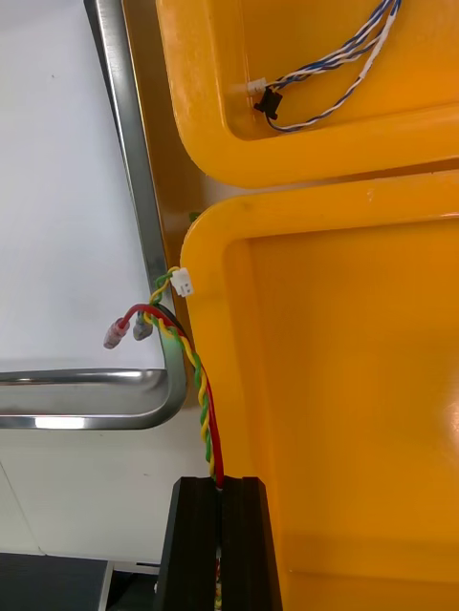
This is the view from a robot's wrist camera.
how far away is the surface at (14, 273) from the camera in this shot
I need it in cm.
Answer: ~23.0 centimeters
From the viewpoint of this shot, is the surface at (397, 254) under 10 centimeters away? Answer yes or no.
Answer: no
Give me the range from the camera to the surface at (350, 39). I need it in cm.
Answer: ~15.9 centimeters
